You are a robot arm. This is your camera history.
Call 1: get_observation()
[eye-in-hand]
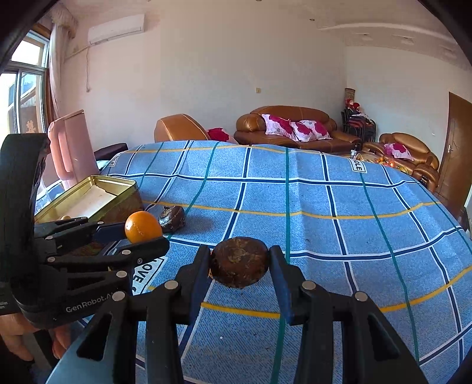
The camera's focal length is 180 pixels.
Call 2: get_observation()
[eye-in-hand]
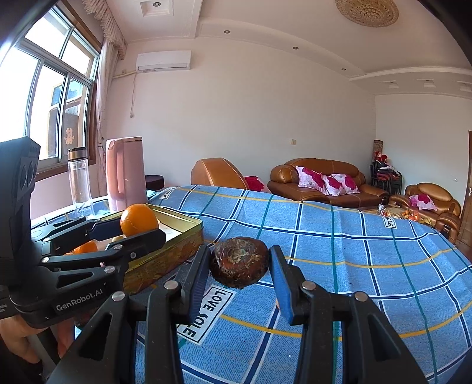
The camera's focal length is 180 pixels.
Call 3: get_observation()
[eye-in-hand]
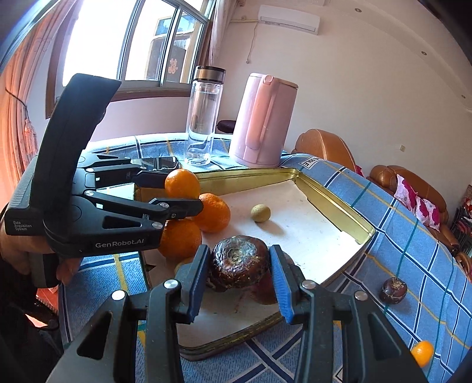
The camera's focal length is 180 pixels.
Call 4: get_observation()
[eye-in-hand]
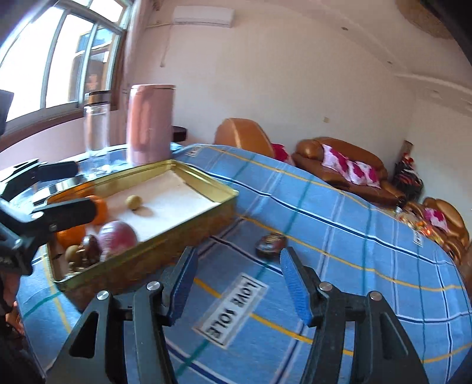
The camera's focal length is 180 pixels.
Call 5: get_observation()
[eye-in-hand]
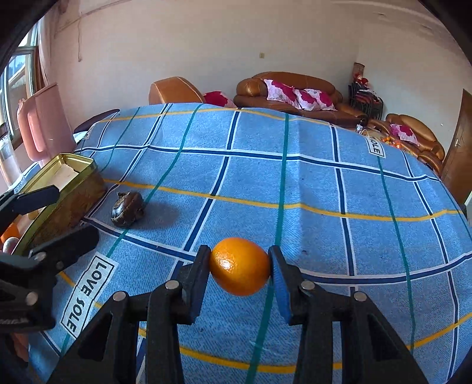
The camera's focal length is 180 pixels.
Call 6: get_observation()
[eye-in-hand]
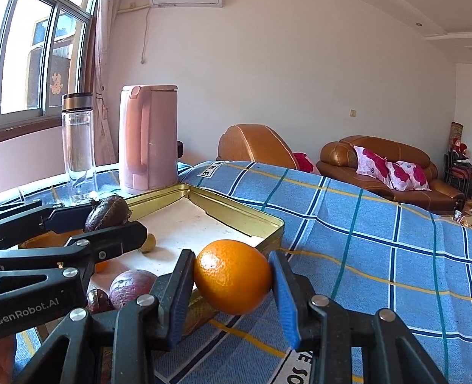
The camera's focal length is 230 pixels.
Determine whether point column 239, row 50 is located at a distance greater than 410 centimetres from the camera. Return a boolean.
false
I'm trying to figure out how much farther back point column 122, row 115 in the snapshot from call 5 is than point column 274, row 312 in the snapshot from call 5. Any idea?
20 centimetres
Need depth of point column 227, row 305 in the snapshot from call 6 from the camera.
9 centimetres
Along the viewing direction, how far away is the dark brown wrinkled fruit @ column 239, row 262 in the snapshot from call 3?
10 centimetres
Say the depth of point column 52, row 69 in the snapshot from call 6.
128 centimetres
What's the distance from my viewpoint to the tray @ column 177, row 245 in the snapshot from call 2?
27 centimetres
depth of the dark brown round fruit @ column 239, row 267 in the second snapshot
10 centimetres
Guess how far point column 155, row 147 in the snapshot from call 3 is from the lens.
39 centimetres
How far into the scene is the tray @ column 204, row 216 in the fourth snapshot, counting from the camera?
23 centimetres
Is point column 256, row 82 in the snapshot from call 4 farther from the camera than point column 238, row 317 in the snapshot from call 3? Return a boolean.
true
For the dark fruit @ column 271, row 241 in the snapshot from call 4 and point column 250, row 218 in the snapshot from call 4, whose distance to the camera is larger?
point column 250, row 218 in the snapshot from call 4
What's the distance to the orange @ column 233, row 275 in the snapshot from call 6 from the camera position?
10 centimetres
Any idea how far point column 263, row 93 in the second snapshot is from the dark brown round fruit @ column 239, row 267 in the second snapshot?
292 centimetres
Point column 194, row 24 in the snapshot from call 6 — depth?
201 centimetres
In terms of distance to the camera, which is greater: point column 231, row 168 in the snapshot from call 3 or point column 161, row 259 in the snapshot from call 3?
point column 231, row 168 in the snapshot from call 3
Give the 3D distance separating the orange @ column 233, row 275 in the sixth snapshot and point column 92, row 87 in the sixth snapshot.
244 centimetres
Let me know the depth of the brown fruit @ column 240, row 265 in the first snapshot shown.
10 centimetres
